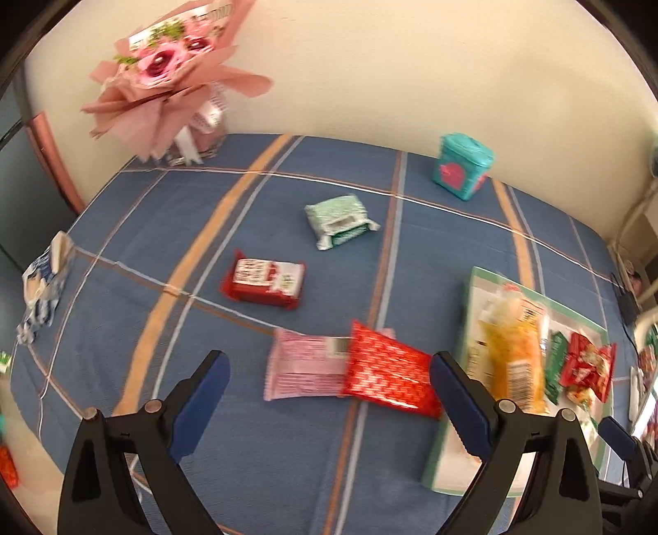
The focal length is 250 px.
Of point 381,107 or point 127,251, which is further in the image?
point 381,107

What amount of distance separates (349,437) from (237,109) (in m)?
0.610

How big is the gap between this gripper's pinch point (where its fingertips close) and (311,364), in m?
0.067

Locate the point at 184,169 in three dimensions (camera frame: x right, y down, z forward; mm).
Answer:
(-270, -214, 387)

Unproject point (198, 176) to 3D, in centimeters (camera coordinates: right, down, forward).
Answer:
(-22.4, -18.4, 37.0)

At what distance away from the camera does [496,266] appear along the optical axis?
0.280 metres

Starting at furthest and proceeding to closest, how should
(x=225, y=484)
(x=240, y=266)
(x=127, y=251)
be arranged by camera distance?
1. (x=127, y=251)
2. (x=240, y=266)
3. (x=225, y=484)

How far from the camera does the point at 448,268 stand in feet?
0.911

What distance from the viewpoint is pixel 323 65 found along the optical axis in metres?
0.344

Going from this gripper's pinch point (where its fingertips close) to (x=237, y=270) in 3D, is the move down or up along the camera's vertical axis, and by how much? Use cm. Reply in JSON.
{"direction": "up", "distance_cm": 4.8}

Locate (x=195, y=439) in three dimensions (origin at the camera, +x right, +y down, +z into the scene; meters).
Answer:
(-0.046, 0.054, 0.066)

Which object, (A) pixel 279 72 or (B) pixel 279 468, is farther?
(A) pixel 279 72

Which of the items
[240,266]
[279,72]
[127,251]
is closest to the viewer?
[240,266]

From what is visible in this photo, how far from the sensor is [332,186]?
347mm

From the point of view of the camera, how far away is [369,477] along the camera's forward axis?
0.544 feet

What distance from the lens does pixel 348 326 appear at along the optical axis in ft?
0.790

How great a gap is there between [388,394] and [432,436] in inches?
2.81

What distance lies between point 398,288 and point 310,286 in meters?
0.094

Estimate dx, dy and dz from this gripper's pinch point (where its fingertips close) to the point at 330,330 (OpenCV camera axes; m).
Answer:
(0.002, 0.010, 0.108)

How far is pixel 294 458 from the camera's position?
6.89 inches

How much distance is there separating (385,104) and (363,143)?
97 millimetres

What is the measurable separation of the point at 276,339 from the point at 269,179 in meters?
0.260

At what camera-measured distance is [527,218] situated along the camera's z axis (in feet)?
1.121

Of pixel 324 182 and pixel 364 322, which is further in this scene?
pixel 324 182

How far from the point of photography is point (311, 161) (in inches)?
15.13

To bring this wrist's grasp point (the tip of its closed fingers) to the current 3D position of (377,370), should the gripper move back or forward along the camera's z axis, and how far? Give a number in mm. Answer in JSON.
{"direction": "forward", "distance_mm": 52}

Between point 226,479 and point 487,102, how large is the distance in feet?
2.162
